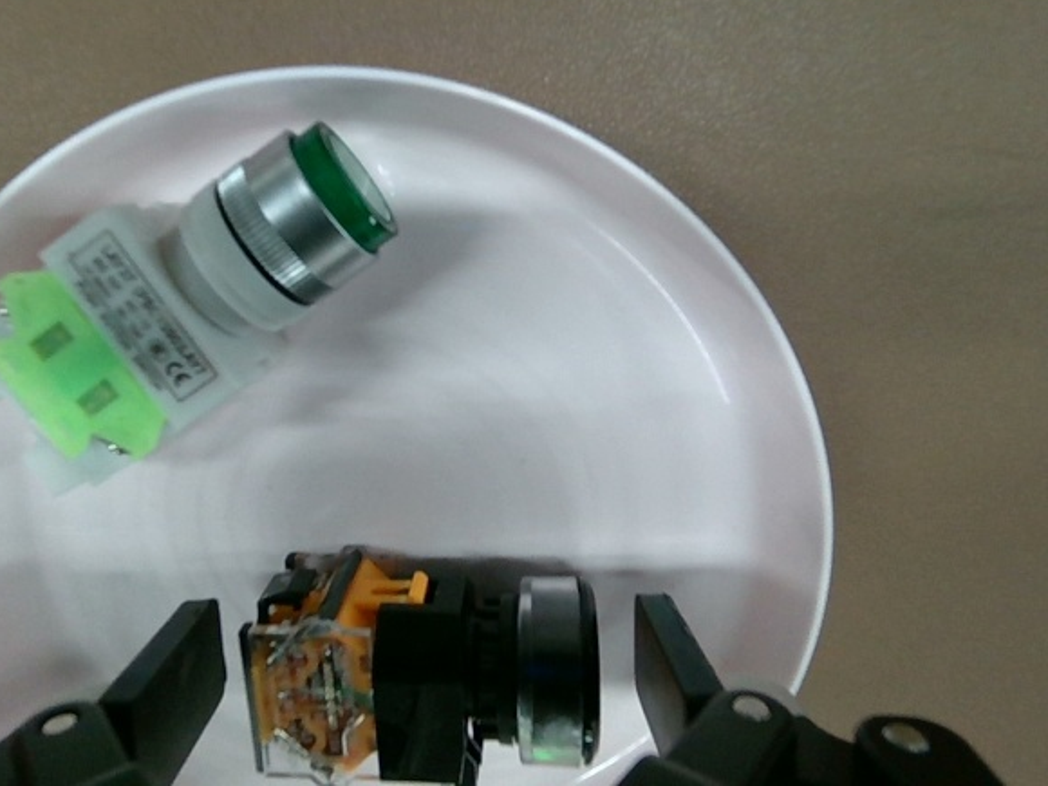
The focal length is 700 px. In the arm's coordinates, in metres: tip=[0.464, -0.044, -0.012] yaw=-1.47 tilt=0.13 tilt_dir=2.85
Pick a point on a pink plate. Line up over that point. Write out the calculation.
Pink plate: pixel (615, 371)
Going straight down, the gripper lands at: (427, 609)
Offset right in the picture ≈ 0.040 m
Offset up in the picture ≈ 0.060 m
Picture right, in the arm's axes = (cos(yaw), sin(yaw)) = (cos(-1.47), sin(-1.47)) = (0.101, -0.995)
Picture up, in the arm's axes = (-sin(yaw), cos(yaw)) = (0.995, 0.101)
Move = offset right · picture right + offset up · picture up = 0.040 · (0.101, -0.995) + 0.060 · (0.995, 0.101) = (0.064, -0.034) m
New position = tip + move = (0.464, -0.044) + (0.064, -0.034) = (0.528, -0.078) m
Distance to move = √(0.064² + (-0.034)²) = 0.072 m
Lined up to begin with (within 0.02 m)? 0.072 ≥ 0.02, so no
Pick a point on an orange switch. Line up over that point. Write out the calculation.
Orange switch: pixel (418, 667)
Going straight down, the gripper lands at: (427, 609)
Offset right in the picture ≈ 0.002 m
Offset up in the picture ≈ 0.010 m (measured parallel to the ground, though from here the point appears below the landing spot)
Picture right, in the arm's axes = (cos(yaw), sin(yaw)) = (cos(-1.47), sin(-1.47)) = (0.101, -0.995)
Picture up, in the arm's axes = (-sin(yaw), cos(yaw)) = (0.995, 0.101)
Move = offset right · picture right + offset up · picture up = 0.002 · (0.101, -0.995) + 0.010 · (0.995, 0.101) = (0.010, -0.001) m
New position = tip + move = (0.464, -0.044) + (0.010, -0.001) = (0.474, -0.045) m
Distance to move = √(0.010² + (-0.001)²) = 0.010 m
Lined up to begin with (within 0.02 m)? 0.010 < 0.02, so yes
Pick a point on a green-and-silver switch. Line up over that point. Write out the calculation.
Green-and-silver switch: pixel (199, 317)
Going straight down, the gripper lands at: (427, 609)
Offset right in the picture ≈ -0.033 m
Offset up in the picture ≈ 0.076 m
Picture right, in the arm's axes = (cos(yaw), sin(yaw)) = (cos(-1.47), sin(-1.47)) = (0.101, -0.995)
Picture up, in the arm's axes = (-sin(yaw), cos(yaw)) = (0.995, 0.101)
Move = offset right · picture right + offset up · picture up = -0.033 · (0.101, -0.995) + 0.076 · (0.995, 0.101) = (0.072, 0.041) m
New position = tip + move = (0.464, -0.044) + (0.072, 0.041) = (0.536, -0.003) m
Distance to move = √(0.072² + 0.041²) = 0.083 m
Lined up to begin with (within 0.02 m)? 0.083 ≥ 0.02, so no
